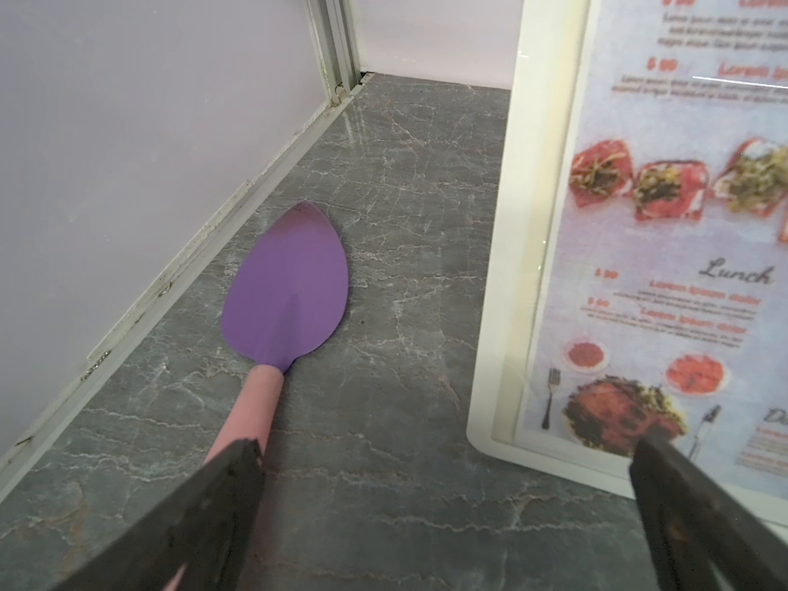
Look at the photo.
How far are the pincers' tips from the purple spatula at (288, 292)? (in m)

roughly 0.165 m

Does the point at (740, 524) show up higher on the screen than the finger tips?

no

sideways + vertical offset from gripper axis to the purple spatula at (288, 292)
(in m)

0.090 m left; 0.041 m down

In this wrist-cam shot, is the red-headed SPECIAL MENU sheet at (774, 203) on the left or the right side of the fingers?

right

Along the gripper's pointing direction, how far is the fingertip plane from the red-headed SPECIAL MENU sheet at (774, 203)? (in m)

roughly 0.029 m

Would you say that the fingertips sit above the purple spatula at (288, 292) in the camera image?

no

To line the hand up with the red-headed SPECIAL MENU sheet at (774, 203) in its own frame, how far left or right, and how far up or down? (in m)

0.085 m right; 0.052 m up

